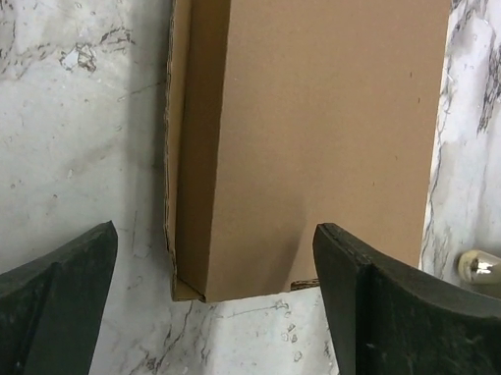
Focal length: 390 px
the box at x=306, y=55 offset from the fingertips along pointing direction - 5.5 centimeters
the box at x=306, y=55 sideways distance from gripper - Right: 3.8 centimeters
